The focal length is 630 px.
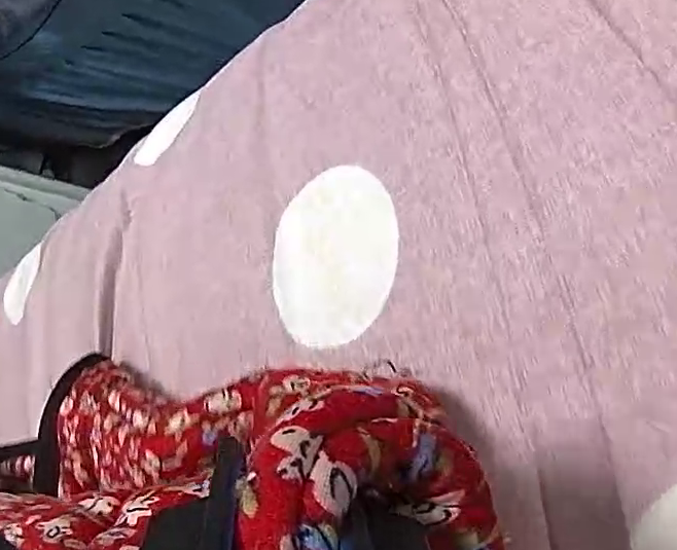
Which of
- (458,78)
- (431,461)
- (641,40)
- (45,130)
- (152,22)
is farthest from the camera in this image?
(45,130)

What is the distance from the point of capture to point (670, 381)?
157 millimetres

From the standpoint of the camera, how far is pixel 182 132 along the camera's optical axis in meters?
0.340

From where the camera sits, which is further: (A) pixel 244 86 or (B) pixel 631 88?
(A) pixel 244 86

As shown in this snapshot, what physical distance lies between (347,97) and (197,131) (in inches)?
4.18

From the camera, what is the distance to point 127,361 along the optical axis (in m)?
0.334

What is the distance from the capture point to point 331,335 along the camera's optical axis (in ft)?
0.792

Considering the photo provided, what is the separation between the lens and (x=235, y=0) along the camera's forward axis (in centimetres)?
86.1

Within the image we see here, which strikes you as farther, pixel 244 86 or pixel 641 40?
pixel 244 86

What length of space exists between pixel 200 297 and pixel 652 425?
212 millimetres

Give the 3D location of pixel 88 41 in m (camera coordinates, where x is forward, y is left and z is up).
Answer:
(1.019, 0.436, 0.422)

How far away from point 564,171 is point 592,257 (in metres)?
0.029

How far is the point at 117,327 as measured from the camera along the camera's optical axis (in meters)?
0.347

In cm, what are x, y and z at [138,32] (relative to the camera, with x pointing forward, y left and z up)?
(98.4, 33.1, 41.4)

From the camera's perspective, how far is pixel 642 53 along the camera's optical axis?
0.575 ft

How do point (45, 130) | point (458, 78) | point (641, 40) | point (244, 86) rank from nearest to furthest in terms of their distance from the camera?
point (641, 40), point (458, 78), point (244, 86), point (45, 130)

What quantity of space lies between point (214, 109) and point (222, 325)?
118 mm

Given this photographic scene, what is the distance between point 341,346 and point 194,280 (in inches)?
3.98

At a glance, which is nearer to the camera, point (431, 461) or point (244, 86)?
point (431, 461)

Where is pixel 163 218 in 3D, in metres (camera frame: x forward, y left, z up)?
(0.334, 0.094, 0.031)

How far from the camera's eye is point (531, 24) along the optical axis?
20.4cm

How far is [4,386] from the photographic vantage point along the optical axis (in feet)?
1.487
